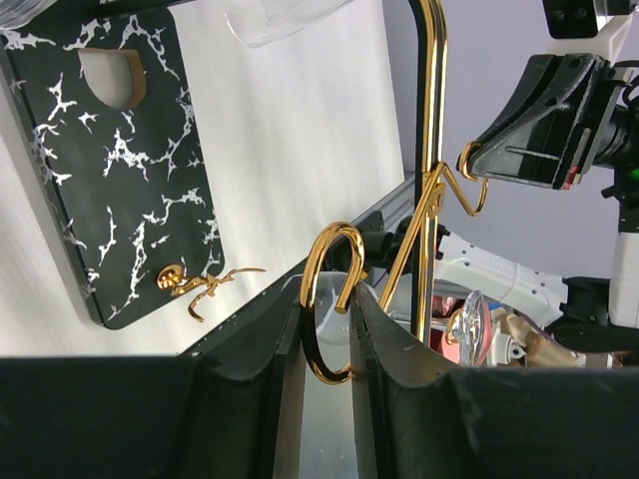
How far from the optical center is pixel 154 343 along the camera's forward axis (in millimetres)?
382

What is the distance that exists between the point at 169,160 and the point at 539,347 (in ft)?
4.665

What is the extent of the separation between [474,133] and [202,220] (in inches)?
24.36

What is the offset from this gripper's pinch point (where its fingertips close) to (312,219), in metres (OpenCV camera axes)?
(-0.020, -0.051, 0.435)

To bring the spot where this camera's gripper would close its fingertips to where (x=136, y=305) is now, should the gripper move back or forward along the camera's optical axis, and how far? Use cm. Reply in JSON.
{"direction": "forward", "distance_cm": 19.7}

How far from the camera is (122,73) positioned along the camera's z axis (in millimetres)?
324

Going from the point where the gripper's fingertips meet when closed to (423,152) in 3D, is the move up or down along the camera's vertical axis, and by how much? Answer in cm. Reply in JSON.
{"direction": "up", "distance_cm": 6.3}

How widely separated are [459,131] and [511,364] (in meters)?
0.959

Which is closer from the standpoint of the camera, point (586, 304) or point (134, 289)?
point (134, 289)

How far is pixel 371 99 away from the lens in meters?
0.711

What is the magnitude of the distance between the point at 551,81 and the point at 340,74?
37.6 centimetres

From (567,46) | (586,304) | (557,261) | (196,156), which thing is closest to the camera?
(567,46)

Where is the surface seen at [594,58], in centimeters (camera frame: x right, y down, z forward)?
(19.9, -13.4, 28.5)

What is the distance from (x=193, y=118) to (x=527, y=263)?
76.1 cm

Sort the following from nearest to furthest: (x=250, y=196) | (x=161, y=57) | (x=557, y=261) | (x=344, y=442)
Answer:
(x=161, y=57) < (x=250, y=196) < (x=344, y=442) < (x=557, y=261)

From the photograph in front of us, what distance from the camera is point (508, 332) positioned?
4.658ft

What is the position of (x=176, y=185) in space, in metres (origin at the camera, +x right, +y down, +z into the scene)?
(-0.142, -0.053, 0.372)

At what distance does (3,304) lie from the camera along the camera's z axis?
0.922 feet

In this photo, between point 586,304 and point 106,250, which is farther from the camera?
point 586,304

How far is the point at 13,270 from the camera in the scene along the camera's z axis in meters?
0.285

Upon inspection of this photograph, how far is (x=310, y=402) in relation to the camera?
60.0 cm

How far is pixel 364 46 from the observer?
67.8 cm

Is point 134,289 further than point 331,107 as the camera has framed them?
No

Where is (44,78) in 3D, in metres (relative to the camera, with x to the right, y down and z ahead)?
(-0.203, -0.117, 0.279)

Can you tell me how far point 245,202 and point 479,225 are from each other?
0.600 metres

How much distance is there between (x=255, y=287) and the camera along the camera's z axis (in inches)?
19.40

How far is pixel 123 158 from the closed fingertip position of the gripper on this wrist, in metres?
0.264
